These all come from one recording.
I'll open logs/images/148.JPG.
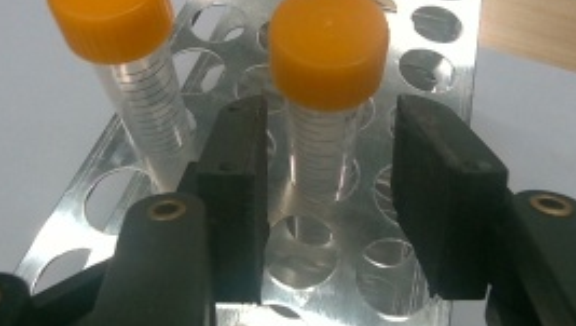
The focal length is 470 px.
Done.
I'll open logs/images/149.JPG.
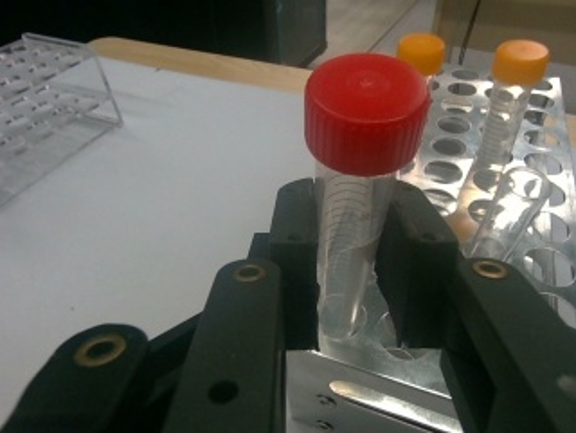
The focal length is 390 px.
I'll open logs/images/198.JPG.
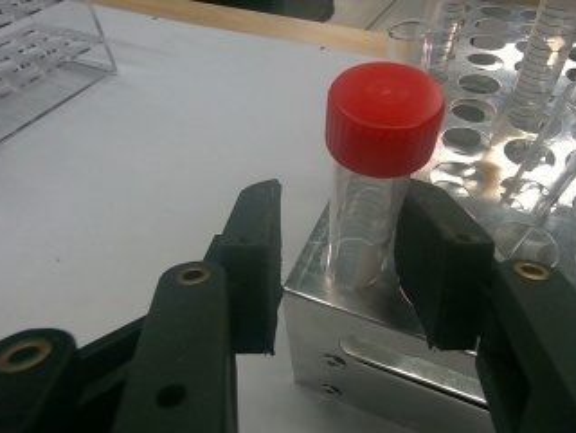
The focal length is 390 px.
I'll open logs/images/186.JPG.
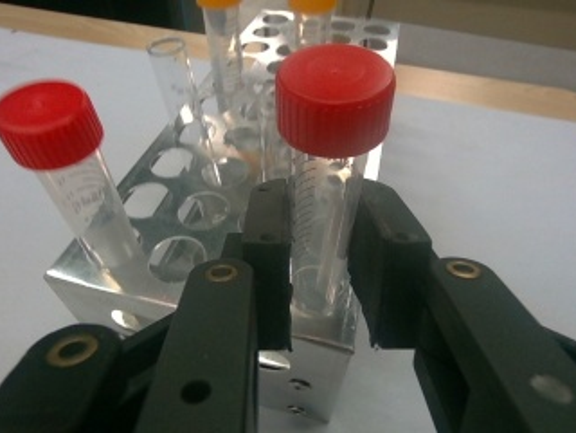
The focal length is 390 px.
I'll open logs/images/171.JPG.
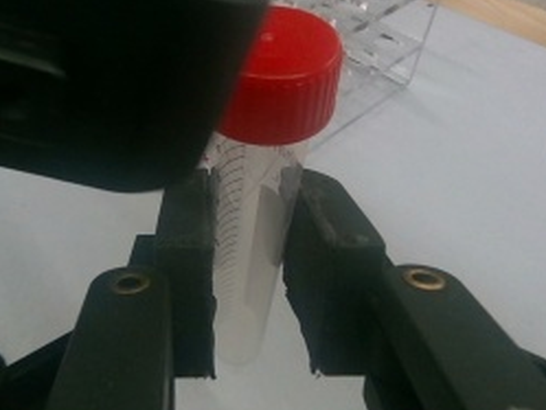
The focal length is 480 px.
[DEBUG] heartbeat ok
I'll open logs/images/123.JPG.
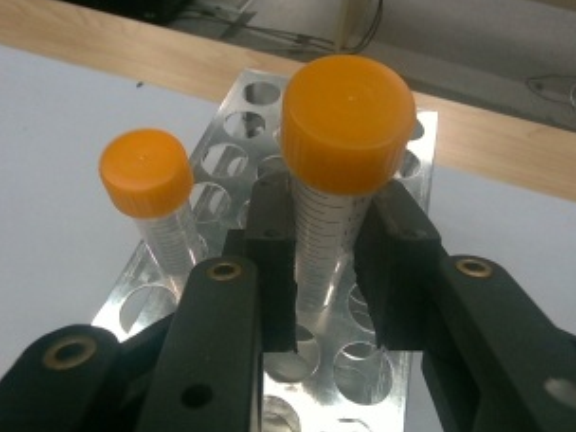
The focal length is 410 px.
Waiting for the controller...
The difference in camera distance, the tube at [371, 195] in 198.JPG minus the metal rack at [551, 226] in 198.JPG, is -4 cm.
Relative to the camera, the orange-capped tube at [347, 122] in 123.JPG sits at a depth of 6 cm.
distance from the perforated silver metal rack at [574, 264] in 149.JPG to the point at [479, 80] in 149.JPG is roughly 16 cm
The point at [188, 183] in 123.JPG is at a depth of 10 cm.
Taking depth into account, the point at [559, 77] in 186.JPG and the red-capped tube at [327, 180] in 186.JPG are 227 cm apart.
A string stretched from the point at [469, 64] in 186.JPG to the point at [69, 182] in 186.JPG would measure 216 cm.
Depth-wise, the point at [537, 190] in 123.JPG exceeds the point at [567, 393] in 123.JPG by 25 cm.
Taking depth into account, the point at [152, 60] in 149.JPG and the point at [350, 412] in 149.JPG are 53 cm apart.
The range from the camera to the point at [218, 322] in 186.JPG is 6 cm.
